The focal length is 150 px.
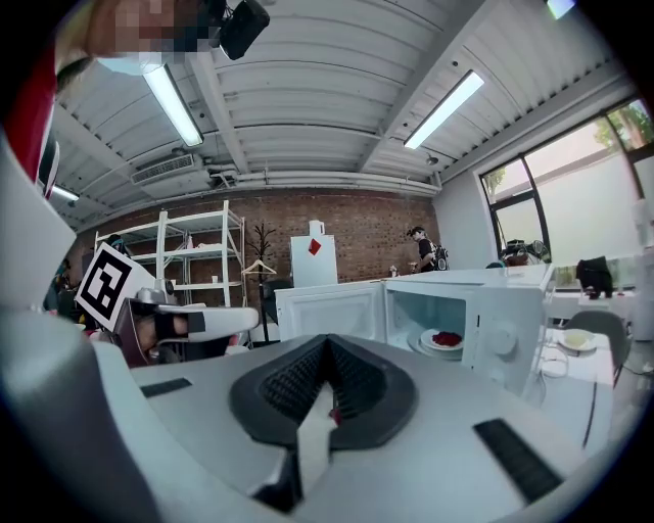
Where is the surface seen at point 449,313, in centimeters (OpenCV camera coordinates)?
(45.1, 19.5, 44.4)

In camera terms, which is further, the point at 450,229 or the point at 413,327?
the point at 450,229

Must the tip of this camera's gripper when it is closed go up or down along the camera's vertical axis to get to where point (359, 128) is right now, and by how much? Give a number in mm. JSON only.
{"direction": "up", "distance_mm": 1666}

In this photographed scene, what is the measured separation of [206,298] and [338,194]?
8.592ft

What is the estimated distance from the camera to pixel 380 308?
450 mm

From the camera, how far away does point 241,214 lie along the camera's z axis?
6.968 ft

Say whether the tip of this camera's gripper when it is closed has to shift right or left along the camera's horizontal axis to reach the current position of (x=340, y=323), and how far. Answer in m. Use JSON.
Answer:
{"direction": "right", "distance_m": 0.058}

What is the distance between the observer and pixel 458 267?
7.551 feet

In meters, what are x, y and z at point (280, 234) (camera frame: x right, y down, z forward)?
(-0.647, -0.366, 2.204)

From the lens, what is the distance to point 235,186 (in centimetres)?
192.0

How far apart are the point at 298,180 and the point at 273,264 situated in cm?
126.5

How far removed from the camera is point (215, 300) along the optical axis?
1914 mm

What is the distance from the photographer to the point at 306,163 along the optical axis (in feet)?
7.120

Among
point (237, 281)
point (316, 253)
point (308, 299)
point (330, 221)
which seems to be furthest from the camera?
point (330, 221)

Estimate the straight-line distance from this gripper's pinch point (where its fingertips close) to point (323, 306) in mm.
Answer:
345

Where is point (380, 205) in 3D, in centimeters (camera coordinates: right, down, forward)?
(98.4, -92.9, 249.3)

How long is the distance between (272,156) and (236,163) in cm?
52.3

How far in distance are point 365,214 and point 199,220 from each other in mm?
2379

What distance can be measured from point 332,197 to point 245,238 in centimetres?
149.7

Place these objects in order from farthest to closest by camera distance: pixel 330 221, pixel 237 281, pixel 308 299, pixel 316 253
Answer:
pixel 330 221, pixel 237 281, pixel 316 253, pixel 308 299

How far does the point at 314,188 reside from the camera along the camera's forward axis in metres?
2.348

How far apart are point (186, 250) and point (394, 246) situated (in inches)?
116.00

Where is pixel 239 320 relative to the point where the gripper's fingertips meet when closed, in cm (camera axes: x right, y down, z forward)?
(-7.4, 0.6, 2.4)

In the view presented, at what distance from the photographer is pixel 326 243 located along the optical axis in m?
1.702

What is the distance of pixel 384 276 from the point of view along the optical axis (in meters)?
2.363

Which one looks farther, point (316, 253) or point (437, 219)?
point (437, 219)

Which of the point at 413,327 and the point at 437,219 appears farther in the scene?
the point at 437,219
